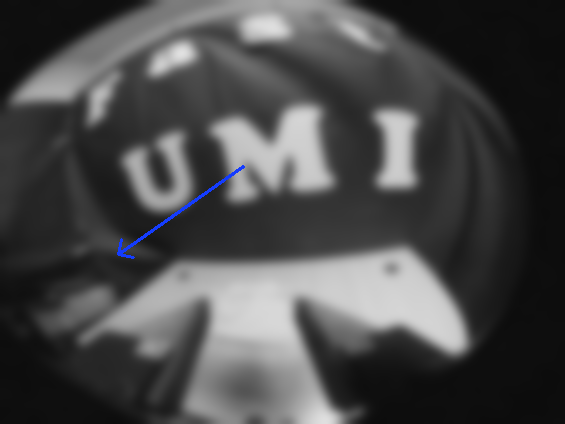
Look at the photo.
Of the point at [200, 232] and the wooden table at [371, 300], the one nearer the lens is the wooden table at [371, 300].
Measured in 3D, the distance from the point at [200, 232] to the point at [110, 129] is 67 centimeters.
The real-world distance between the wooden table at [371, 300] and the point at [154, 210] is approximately 83 centimeters.
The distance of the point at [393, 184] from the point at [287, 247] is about 47 centimeters.
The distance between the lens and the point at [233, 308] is 48 centimeters.
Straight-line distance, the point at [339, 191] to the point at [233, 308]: 52 centimeters.
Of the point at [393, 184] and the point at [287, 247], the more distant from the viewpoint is the point at [287, 247].
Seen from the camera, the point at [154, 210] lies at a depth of 62 centimeters.
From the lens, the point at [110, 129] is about 47 centimeters away.
